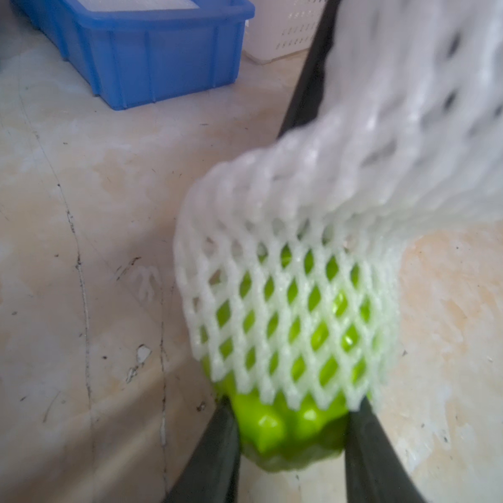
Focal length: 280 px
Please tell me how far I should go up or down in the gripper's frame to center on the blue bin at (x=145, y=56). You'd move 11.0 cm up.
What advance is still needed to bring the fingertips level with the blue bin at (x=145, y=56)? The blue bin at (x=145, y=56) is 16.7 cm ahead.
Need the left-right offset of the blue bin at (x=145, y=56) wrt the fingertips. Probably 10.0 cm left.
